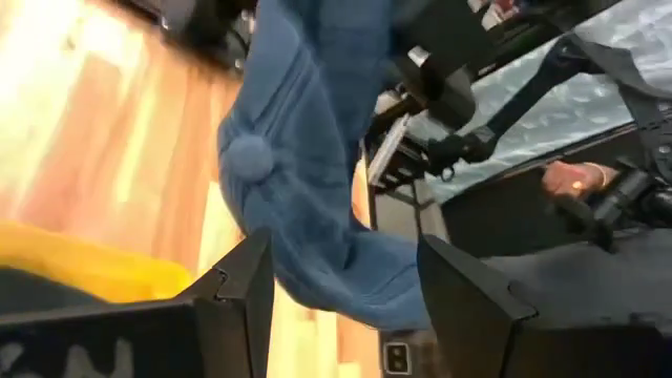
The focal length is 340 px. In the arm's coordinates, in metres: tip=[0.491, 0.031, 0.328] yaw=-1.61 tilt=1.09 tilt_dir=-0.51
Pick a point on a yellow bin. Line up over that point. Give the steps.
Yellow bin: at (124, 277)
Going straight down, the gripper lands at: (126, 349)
Offset right in the picture ≈ -0.023 m
Offset up in the picture ≈ 0.059 m
Picture right, in the arm's axes = (cos(yaw), sin(yaw)) = (cos(-1.61), sin(-1.61)) = (-0.039, -0.999)
Picture up, in the arm's axes = (-sin(yaw), cos(yaw)) = (0.999, -0.039)
Move = offset right * picture right + offset up * picture up = -0.023 * (-0.039, -0.999) + 0.059 * (0.999, -0.039) = (0.060, 0.021) m
New position = tip + move = (0.491, 0.031) + (0.060, 0.021) = (0.551, 0.052) m
Length of the move = sqrt(0.060^2 + 0.021^2) = 0.064 m
Lined up to begin with (within 0.02 m)? 0.064 >= 0.02, so no
